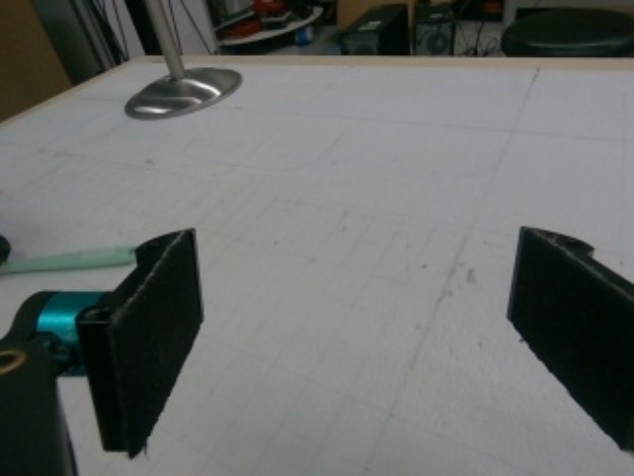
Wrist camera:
(1) For pixel [310, 26] and pixel [561, 225], which is farther from the camera?
Solution: Pixel [310, 26] is the more distant one.
(2) Tell me how far into the scene pixel [629, 26] sits, measured from the camera. Round it.
Solution: Depth: 1.02 m.
(3) distance from camera to pixel [339, 302]? Round it.
Solution: Maybe 0.23 m.
(4) How far away does pixel [417, 262] sit from the point where this was shot? Round it.
Solution: Estimated at 0.24 m.
(5) What distance is pixel [401, 26] from the camera at? Round it.
Solution: Close to 1.90 m.
